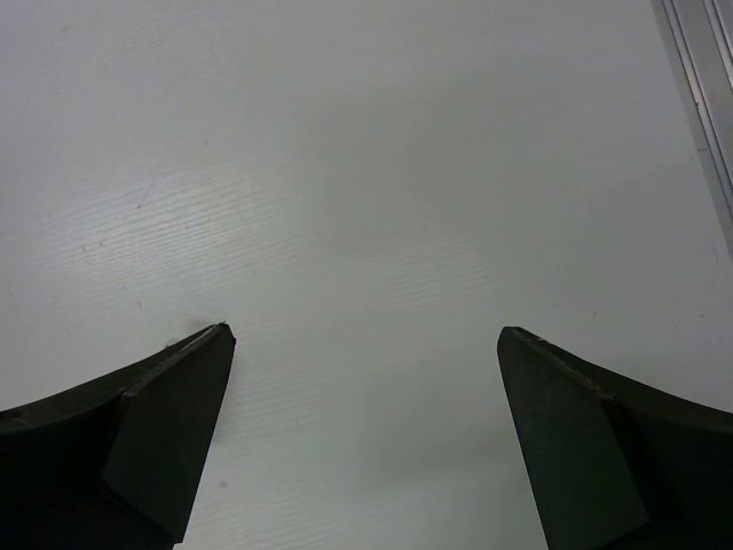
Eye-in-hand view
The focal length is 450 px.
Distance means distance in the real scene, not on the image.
est. distance the spot at pixel x=284, y=455 to the spot at pixel x=127, y=484: 22 centimeters
depth of the spot at pixel x=58, y=300: 30 centimeters
the spot at pixel x=502, y=448 range from camera: 29 centimeters
